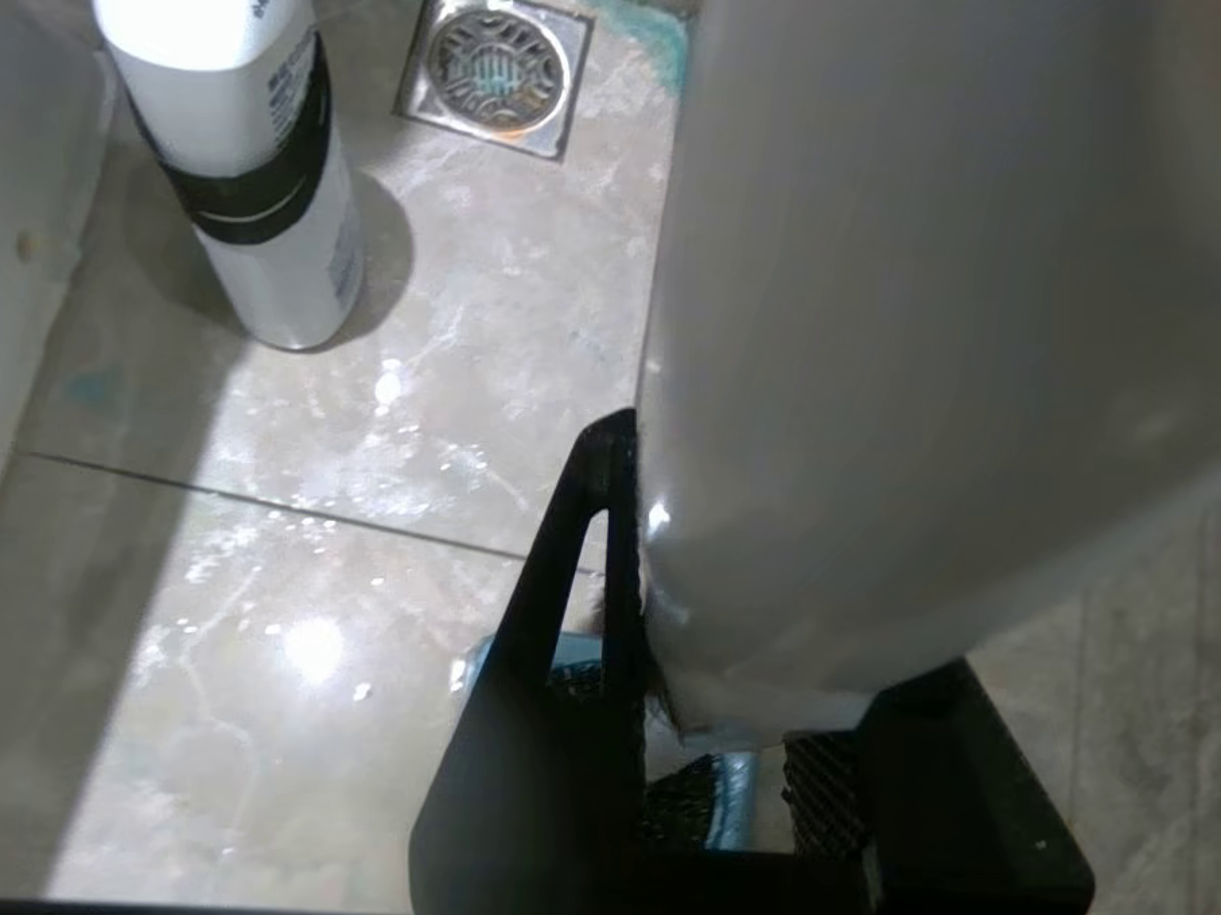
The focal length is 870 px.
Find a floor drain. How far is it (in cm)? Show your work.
Location: (492, 55)
Endpoints: (410, 50), (576, 89)
Size in the image = sqrt((576 - 410)**2 + (89 - 50)**2) = 171 px
True size ~ 10.0 cm
Distance from the camera = focal length * true size / size in the image = 870 * 10.0 / 171 = 50.9 cm
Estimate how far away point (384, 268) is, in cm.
47.7
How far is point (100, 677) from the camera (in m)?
0.409
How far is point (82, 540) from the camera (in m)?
0.419
